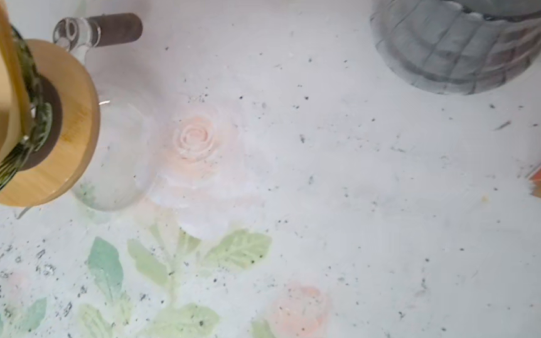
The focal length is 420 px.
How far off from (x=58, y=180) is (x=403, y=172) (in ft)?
0.803

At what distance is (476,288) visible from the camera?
33.4cm

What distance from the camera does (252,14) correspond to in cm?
35.8

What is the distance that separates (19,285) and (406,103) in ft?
1.166

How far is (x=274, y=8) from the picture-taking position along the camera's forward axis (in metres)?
0.357

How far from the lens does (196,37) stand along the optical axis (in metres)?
0.358

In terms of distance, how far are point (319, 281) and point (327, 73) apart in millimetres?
150

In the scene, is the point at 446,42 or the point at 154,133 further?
the point at 154,133

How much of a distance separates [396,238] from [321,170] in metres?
0.068

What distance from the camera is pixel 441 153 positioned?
343 millimetres

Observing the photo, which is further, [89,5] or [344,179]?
[89,5]

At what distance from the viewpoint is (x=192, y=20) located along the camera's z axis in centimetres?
36.0

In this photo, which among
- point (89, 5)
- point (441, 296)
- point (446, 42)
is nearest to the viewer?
point (446, 42)

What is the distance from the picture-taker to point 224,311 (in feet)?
1.110

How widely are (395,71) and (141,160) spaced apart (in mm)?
212

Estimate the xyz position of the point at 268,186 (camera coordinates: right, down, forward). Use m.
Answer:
(-0.006, 0.013, 0.345)

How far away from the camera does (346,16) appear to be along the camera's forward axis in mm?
354

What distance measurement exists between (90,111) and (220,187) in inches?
5.46

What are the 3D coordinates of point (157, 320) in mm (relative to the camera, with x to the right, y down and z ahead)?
(-94, 117, 340)

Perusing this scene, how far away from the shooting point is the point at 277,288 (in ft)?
1.110

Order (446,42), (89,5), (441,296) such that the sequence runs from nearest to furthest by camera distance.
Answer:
(446,42)
(441,296)
(89,5)

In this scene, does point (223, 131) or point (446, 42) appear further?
point (223, 131)

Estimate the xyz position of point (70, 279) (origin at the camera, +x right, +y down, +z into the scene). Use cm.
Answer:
(-17.6, 9.3, 34.5)
